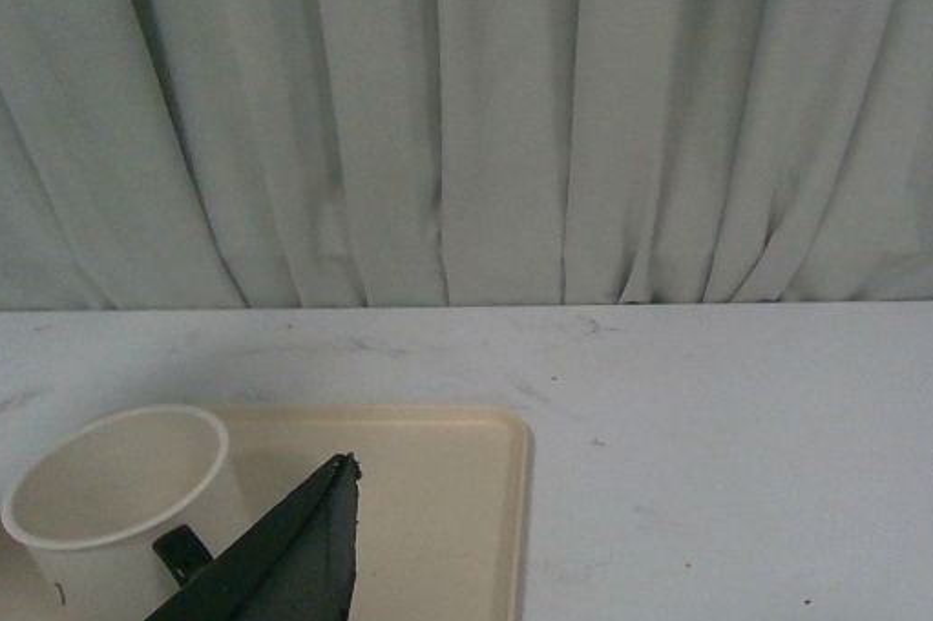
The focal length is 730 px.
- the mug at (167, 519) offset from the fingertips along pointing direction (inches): 6
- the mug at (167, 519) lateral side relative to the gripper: left
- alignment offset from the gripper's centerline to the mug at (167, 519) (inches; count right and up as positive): (-7, -7)
